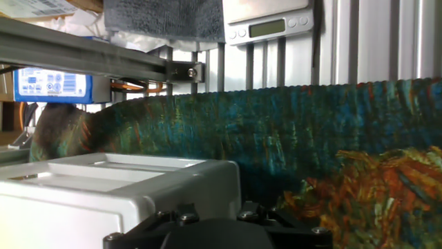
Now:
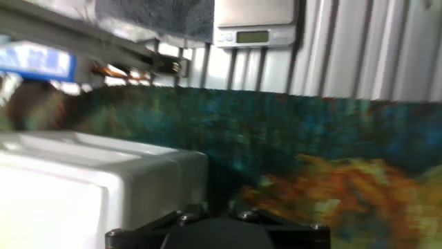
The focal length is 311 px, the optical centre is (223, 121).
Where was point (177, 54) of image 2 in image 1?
[190, 60]
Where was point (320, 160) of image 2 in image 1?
[363, 154]
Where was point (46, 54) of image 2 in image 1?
[64, 78]
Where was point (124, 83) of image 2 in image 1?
[143, 96]
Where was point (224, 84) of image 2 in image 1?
[244, 85]
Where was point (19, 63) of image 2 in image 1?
[40, 89]
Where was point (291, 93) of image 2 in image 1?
[318, 83]
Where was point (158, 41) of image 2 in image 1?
[171, 48]
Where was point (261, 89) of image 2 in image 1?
[284, 84]
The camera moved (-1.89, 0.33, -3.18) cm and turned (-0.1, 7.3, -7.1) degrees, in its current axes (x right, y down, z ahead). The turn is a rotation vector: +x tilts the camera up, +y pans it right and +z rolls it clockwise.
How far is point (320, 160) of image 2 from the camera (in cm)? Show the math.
In image 1: (363, 154)
Lens distortion: small
Without the rotation = (363, 154) rotated by (0.1, -7.3, 7.1) degrees = (313, 166)
Parallax in x = 313 - 320 = -7 px, too small to triangulate
Depth ≈ 39.2 cm
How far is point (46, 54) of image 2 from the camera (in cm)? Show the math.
In image 1: (64, 78)
Lens distortion: small
Without the rotation = (64, 78) rotated by (0.1, -7.3, 7.1) degrees = (18, 51)
Parallax in x = 18 - 46 = -28 px
Pixels from centre = 18 - 223 = -205 px
Depth = (focal length * move right - pixels from centre * move ahead) / parallax = (311 * (-1.89) - (-205) * (-3.18)) / (-28) = (-587.79 - 651.9) / (-28) = -1239.69 / (-28) = 44.3 cm
